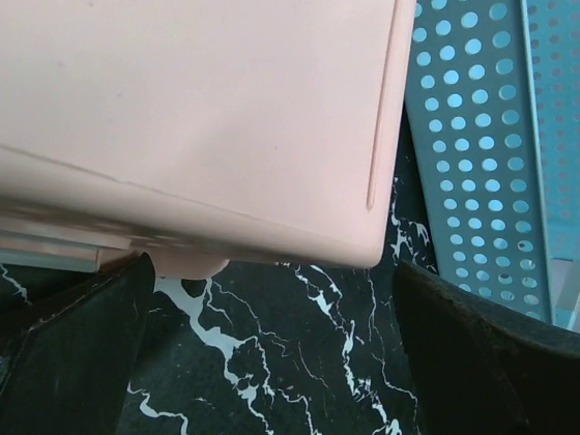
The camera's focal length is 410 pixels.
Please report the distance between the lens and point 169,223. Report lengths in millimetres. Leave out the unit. 69
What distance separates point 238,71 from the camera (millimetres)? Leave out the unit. 76
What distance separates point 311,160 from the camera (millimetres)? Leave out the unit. 92
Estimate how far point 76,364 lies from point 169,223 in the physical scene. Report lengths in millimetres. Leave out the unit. 50
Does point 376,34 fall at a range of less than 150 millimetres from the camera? yes
